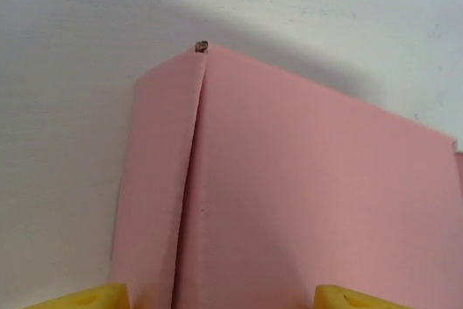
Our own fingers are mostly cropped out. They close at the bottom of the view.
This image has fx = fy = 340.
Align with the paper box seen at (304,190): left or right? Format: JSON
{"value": "right"}
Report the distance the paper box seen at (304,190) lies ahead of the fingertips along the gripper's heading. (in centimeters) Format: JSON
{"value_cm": 2.0}
